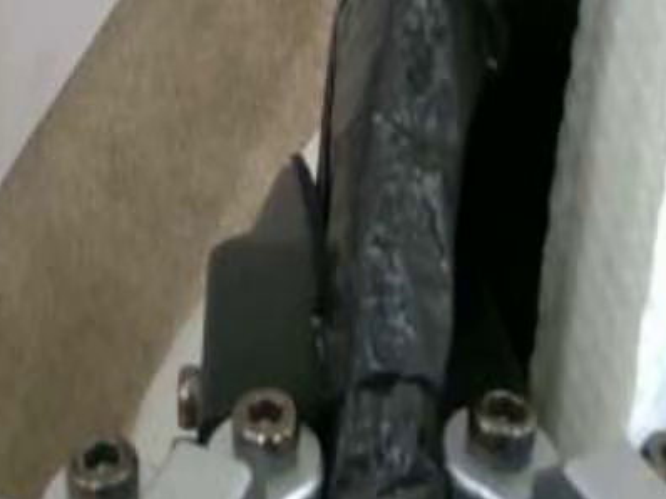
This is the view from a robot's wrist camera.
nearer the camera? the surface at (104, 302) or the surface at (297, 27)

surface at (104, 302)

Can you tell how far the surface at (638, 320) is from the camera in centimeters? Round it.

13

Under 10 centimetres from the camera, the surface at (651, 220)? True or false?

False

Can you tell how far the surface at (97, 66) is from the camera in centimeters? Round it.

59

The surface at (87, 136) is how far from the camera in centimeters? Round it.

57

